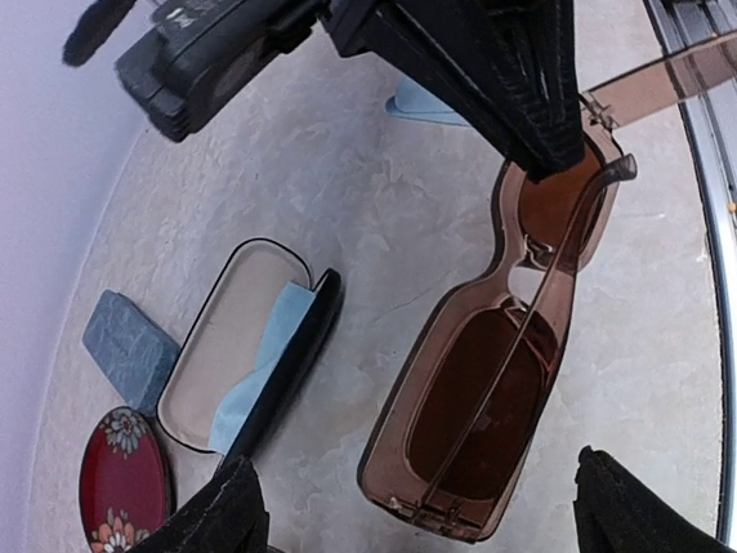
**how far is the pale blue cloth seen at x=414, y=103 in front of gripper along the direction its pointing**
About 31.4 cm.

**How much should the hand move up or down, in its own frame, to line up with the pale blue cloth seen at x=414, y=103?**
Up by 4.2 cm.

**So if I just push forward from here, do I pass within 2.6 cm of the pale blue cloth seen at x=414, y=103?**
No.

